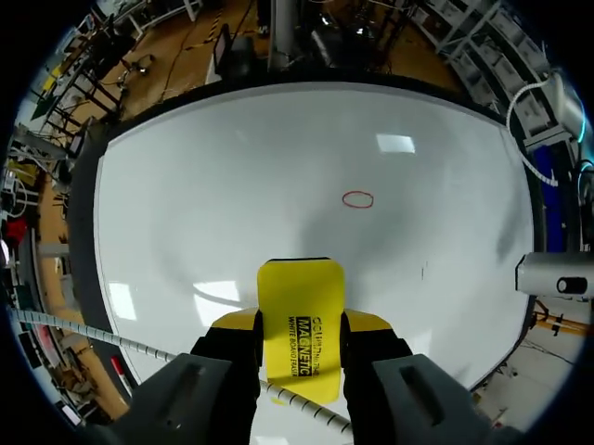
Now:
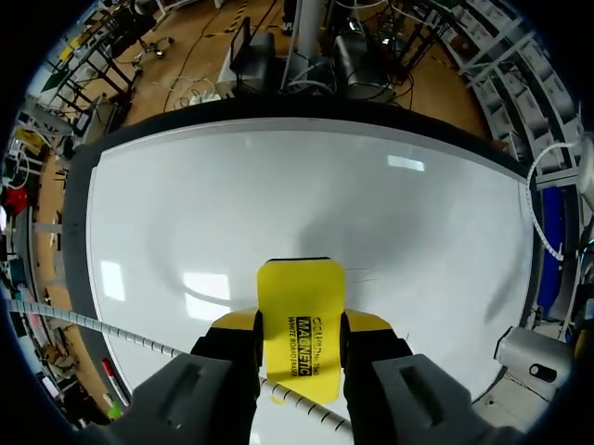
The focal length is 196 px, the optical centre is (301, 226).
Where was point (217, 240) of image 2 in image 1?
[223, 192]
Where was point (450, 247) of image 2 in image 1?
[450, 183]
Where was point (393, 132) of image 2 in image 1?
[373, 87]
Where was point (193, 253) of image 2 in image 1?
[199, 210]
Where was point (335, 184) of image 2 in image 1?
[329, 130]
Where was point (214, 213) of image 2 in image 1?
[219, 169]
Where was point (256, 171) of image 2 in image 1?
[256, 127]
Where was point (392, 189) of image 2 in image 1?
[382, 131]
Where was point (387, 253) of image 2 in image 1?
[390, 187]
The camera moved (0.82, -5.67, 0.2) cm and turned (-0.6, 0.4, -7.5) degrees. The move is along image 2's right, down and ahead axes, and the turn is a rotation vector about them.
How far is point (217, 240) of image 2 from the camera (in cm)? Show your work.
Same point in image 1: (223, 192)
Lens distortion: too large to triangulate
Depth ≈ 17.3 cm
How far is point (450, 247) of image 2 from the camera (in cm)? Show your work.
Same point in image 1: (450, 183)
Lens distortion: too large to triangulate
Depth ≈ 18.7 cm
